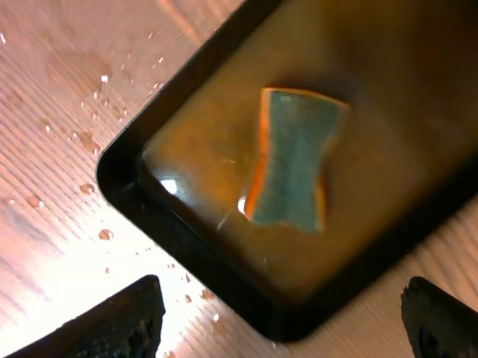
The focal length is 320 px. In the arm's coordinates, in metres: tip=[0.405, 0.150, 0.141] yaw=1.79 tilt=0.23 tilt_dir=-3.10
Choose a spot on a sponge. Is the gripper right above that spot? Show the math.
Sponge: at (302, 118)
Where the gripper would land: (274, 189)
Gap right in the image ≈ 0.017 m
Gap up in the image ≈ 0.046 m
Image right, in the arm's axes = (cos(yaw), sin(yaw)) = (cos(1.79), sin(1.79)) = (-0.217, 0.976)
Image up, in the arm's axes = (-sin(yaw), cos(yaw)) = (-0.976, -0.217)
Move = gap right × image right + gap up × image up = 0.017 × (-0.217, 0.976) + 0.046 × (-0.976, -0.217) = (-0.049, 0.007) m
Target = tip + move = (0.405, 0.150) + (-0.049, 0.007) = (0.356, 0.157) m
Length of the move = √((-0.049)² + 0.007²) = 0.049 m
Lined up (within 0.02 m)? 0.049 ≥ 0.02, so no
